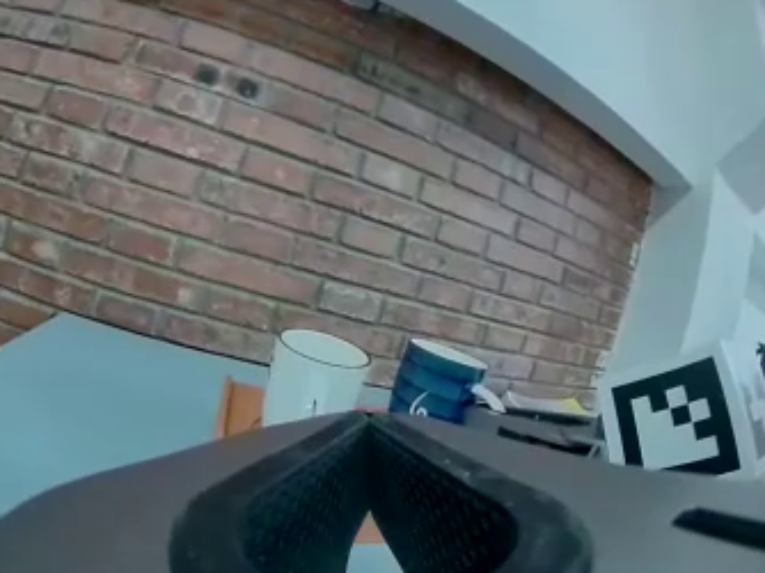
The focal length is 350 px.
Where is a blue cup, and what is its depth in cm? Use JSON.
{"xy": [436, 383], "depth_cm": 25.3}
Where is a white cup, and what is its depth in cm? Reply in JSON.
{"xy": [319, 372], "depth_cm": 22.6}
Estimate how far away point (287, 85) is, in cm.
53.8
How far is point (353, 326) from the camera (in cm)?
60.0
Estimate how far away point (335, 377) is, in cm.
22.9
